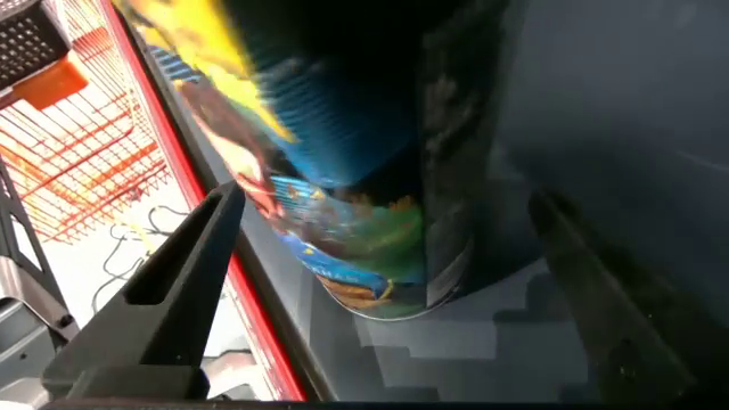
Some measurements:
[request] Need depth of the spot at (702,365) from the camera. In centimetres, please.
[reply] 6.4 cm
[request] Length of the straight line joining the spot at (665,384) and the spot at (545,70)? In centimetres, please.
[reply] 16.9 cm
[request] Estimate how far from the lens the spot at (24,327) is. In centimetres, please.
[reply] 30.6 cm
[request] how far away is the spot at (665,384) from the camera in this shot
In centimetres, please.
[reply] 6.8 cm
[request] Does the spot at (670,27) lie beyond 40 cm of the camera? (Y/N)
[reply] N
